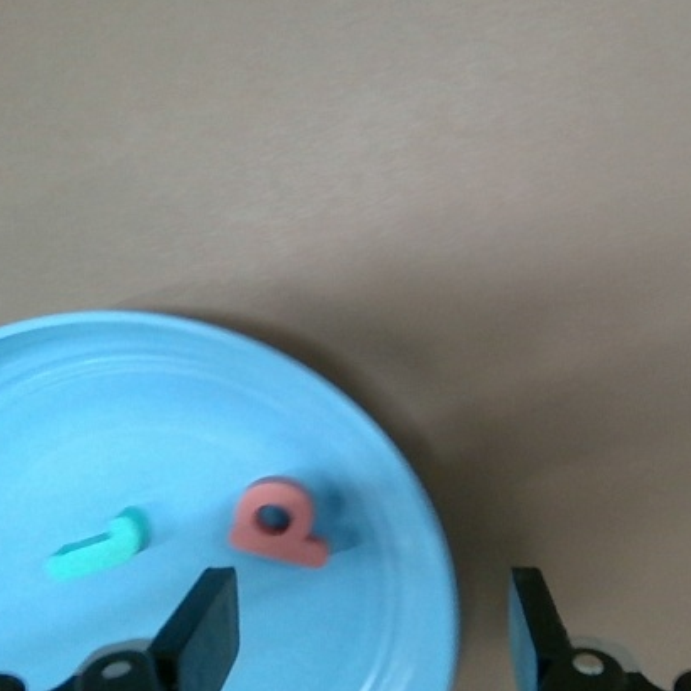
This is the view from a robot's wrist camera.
Q1. Distance the end effector must still advance to come level with the blue plate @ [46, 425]? Round it.
A1. Around 4 centimetres

Q2. How far is the blue plate displaced sideways from the gripper fingers? Round it.
A2. Left: 10 centimetres

Q3. Gripper vs the blue plate in the camera picture: move up or move down to point straight at it?
A3. Up

